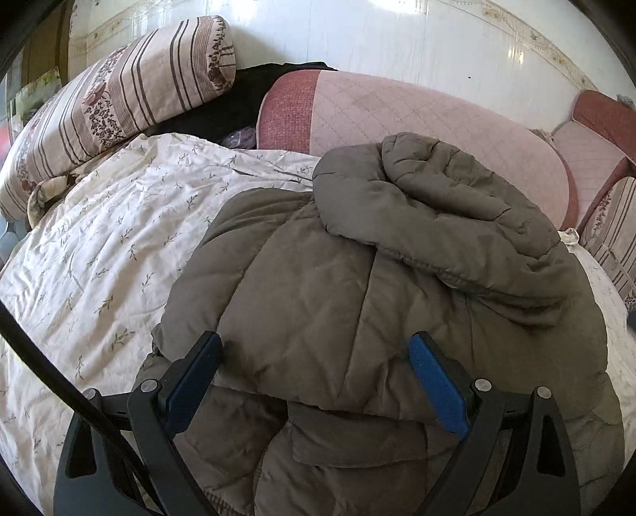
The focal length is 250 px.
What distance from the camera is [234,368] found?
0.11 m

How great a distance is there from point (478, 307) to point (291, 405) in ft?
0.42

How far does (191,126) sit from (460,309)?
529 millimetres

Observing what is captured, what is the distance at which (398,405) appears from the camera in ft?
0.33

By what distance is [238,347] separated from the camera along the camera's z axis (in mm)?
114

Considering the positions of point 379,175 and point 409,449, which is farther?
point 379,175

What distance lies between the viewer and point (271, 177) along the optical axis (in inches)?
14.52

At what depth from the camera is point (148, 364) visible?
0.439 feet

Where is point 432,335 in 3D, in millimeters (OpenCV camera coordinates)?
(62, 38, 116)

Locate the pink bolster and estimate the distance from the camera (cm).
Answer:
(416, 119), 33.9 cm

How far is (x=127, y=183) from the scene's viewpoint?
1.066 feet

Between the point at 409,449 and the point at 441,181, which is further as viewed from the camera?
the point at 441,181

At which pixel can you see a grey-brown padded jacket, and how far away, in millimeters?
(357, 309), 123 millimeters

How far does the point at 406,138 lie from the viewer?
0.727 ft

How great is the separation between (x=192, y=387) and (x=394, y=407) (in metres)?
0.09

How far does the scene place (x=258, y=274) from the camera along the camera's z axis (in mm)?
140

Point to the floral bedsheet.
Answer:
(98, 246)

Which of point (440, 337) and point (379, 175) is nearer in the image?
point (440, 337)

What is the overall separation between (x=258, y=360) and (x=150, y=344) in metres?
0.13

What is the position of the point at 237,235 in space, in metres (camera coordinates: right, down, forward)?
(-0.055, -0.021, 0.164)
